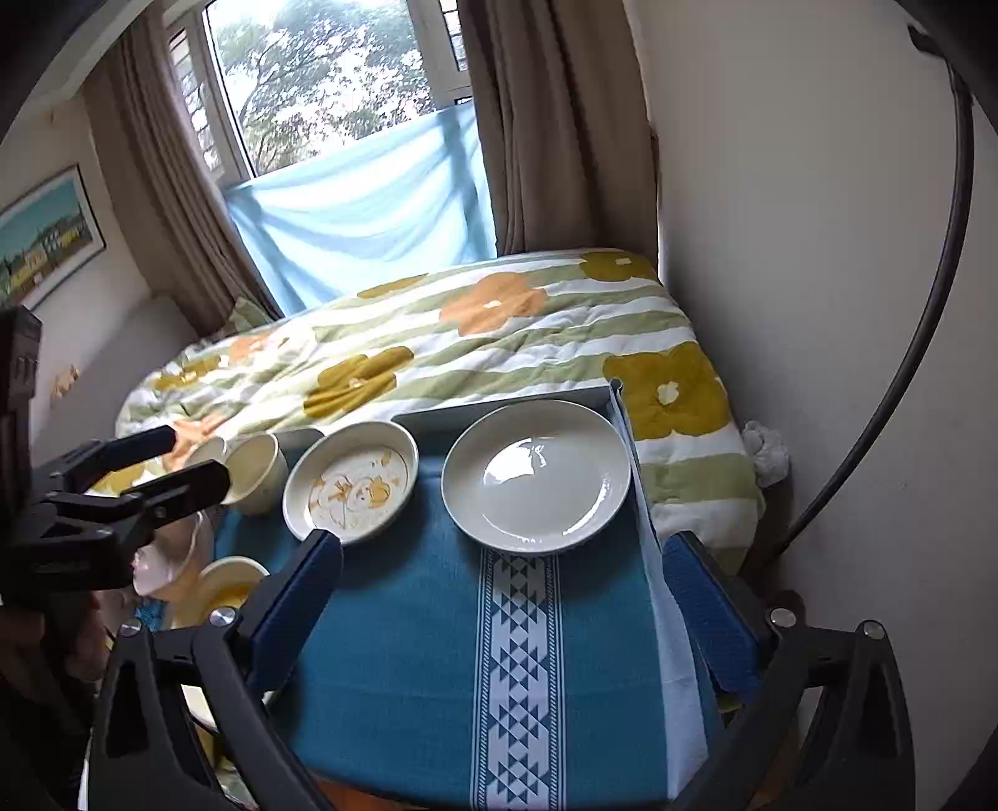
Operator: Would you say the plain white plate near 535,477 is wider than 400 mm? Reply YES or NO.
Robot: NO.
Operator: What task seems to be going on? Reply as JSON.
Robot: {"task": "arranging dishes on a table"}
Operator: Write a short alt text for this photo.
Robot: Black grippers reach over a blue cloth set with dishes, beside a bed with a floral cover.
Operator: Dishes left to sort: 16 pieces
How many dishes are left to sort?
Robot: There are 16 pieces left to sort.
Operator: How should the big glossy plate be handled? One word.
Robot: Gently
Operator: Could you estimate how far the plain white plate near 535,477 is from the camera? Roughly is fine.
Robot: The camera's distance to the plain white plate near 535,477 comes out to 377 mm.
